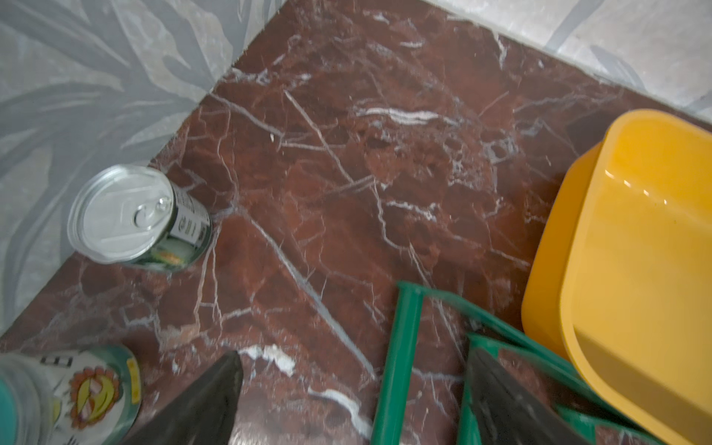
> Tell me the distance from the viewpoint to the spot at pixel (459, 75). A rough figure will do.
32 centimeters
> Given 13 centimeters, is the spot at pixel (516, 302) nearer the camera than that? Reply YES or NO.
NO
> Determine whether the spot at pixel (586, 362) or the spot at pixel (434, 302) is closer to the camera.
the spot at pixel (586, 362)
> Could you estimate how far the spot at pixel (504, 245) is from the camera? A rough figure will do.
26 centimeters
